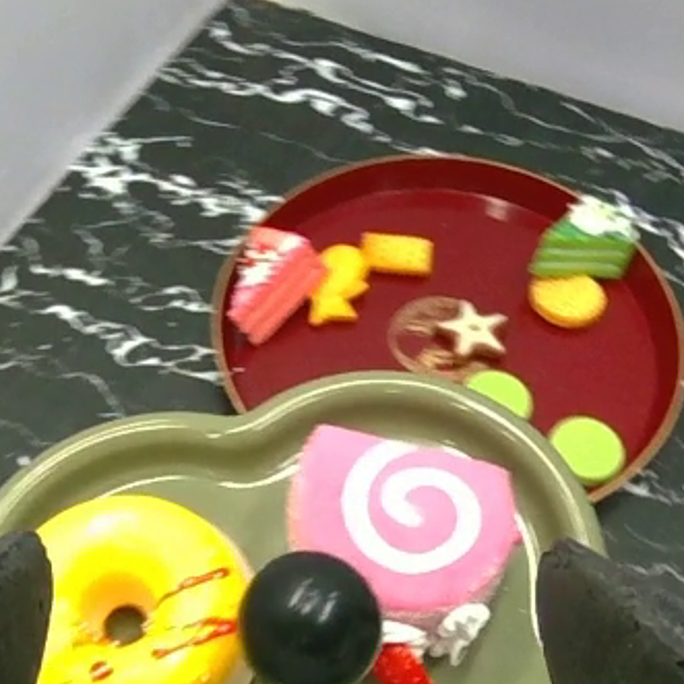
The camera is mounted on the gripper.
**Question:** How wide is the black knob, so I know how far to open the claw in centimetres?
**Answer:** 3.2

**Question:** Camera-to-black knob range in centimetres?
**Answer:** 19.3

